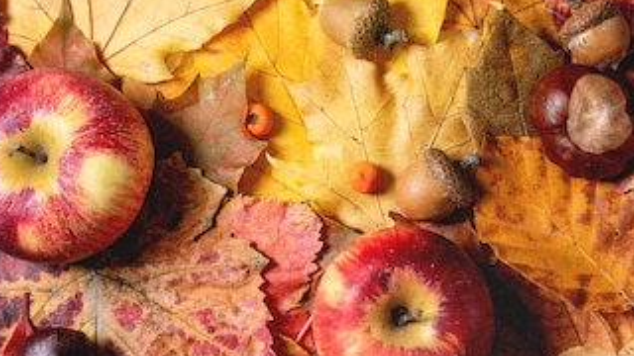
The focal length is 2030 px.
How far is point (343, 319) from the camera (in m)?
0.713
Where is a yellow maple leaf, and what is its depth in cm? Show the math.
Location: (371, 127)
Edge pixels: (276, 196), (478, 46)
Apparent size = √((478 - 276)² + (196 - 46)²) = 252 px
Actual size ≈ 9.2 cm
Depth = focal length × actual size / apparent size = 2030 × 9.2 / 252 = 74.1 cm
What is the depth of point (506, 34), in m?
0.727
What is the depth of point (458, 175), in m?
0.726
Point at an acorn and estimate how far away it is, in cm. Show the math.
Location: (359, 22)
Edge pixels: (321, 8), (407, 40)
Apparent size = √((407 - 321)² + (40 - 8)²) = 92 px
Actual size ≈ 3.3 cm
Depth = focal length × actual size / apparent size = 2030 × 3.3 / 92 = 72.8 cm
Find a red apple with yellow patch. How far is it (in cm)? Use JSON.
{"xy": [54, 165], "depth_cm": 71.7}
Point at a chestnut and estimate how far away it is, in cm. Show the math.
Location: (585, 121)
Edge pixels: (545, 74), (625, 169)
Apparent size = √((625 - 545)² + (169 - 74)²) = 124 px
Actual size ≈ 4.4 cm
Depth = focal length × actual size / apparent size = 2030 × 4.4 / 124 = 72.0 cm
